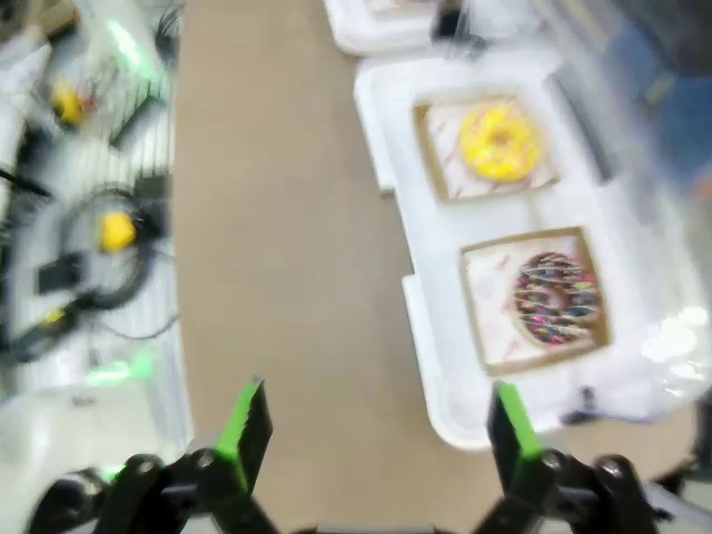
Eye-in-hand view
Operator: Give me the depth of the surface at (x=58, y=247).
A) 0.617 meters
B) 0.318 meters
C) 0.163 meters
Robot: A)
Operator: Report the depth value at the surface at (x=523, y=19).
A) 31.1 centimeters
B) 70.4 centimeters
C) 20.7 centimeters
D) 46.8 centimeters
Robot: D)
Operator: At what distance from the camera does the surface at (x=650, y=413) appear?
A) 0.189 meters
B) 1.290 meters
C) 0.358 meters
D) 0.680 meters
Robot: C)
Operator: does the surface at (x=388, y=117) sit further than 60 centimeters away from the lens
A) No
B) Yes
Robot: A)
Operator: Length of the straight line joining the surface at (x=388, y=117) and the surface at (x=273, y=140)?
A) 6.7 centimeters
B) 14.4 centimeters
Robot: B)
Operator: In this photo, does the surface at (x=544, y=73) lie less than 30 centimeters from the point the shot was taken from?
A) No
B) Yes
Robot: A)
